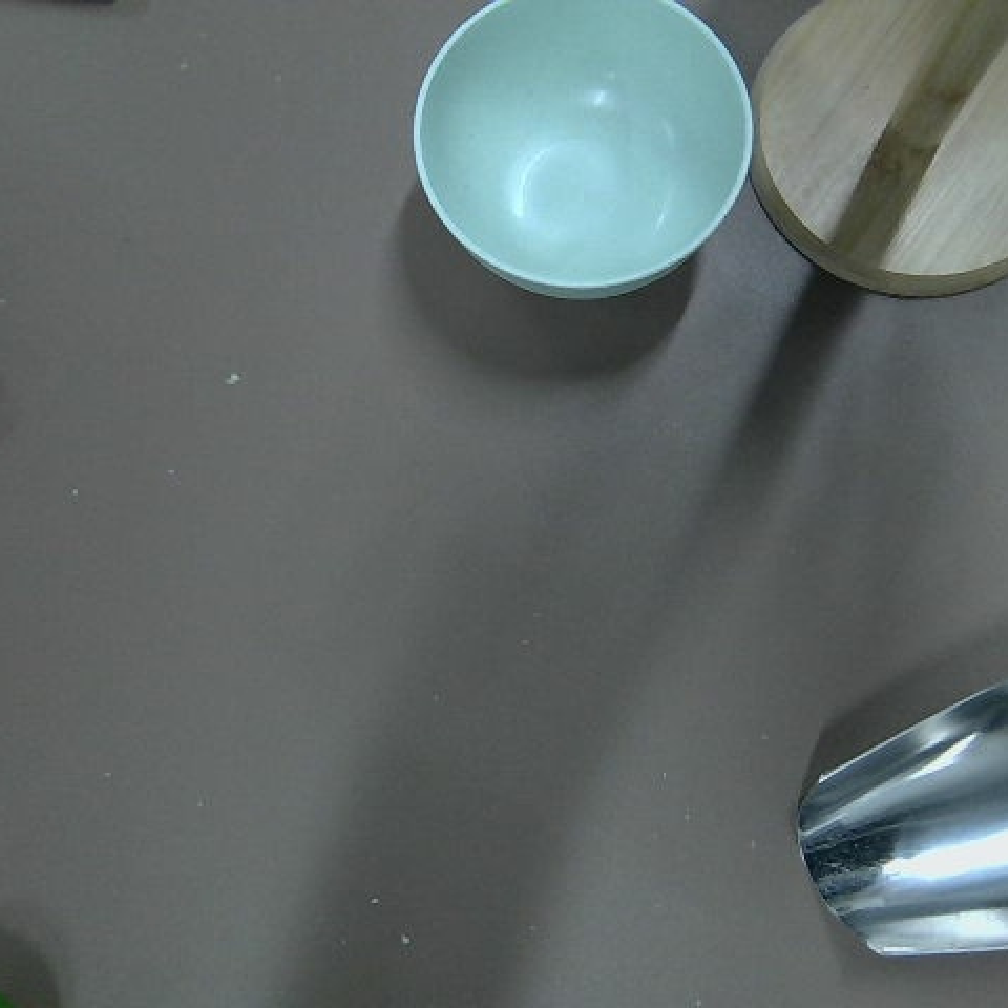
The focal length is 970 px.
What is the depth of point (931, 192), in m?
0.425
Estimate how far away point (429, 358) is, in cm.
43.0
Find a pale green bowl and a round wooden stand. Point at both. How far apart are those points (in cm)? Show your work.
Pale green bowl: pixel (584, 124), depth ≈ 43.3 cm
Round wooden stand: pixel (920, 158), depth ≈ 42.5 cm
Difference across the image ≈ 14.8 cm
Depth difference = 43.3 - 42.5 = 0.8 cm
Straight-line distance = sqrt(difference across the image^2 + depth difference^2) = sqrt(14.8^2 + 0.8^2) = 14.8 cm
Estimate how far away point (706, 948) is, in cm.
38.3
